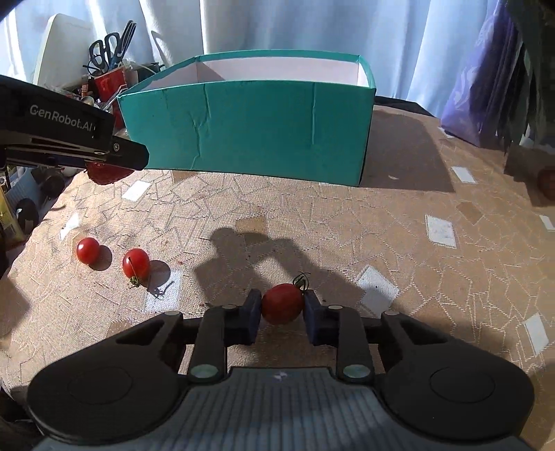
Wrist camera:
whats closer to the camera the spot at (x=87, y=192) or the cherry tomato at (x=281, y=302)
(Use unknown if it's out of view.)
cherry tomato at (x=281, y=302)

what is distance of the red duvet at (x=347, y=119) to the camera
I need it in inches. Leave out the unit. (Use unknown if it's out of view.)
unknown

